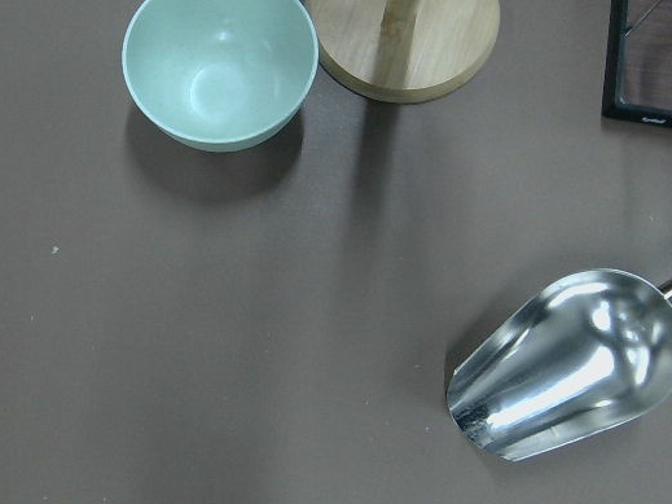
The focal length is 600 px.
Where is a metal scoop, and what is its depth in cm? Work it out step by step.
Location: (578, 364)
Edges: (540, 293), (593, 432)
Size in pixels = sqrt((593 - 540)**2 + (432 - 293)**2) = 149 px
Actual size ~ 9.3 cm
Distance = focal length * actual size / size in pixels = 600 * 9.3 / 149 = 37.4 cm
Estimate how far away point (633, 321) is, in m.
0.39
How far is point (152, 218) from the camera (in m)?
0.45
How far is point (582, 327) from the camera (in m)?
0.40
